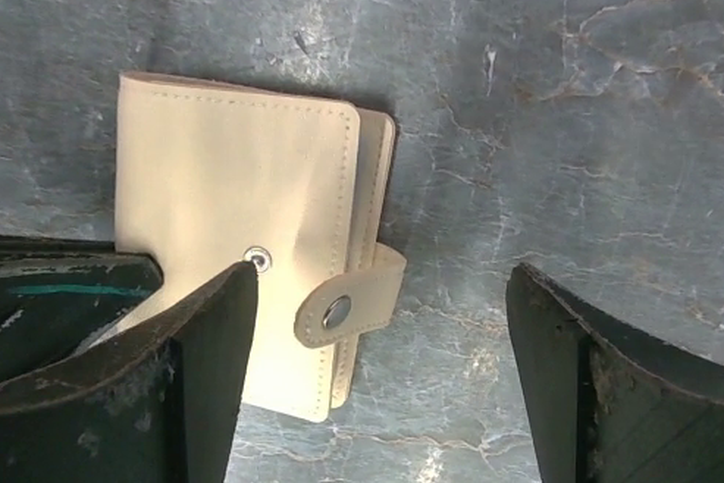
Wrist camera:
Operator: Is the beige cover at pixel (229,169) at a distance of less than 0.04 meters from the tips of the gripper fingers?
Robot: no
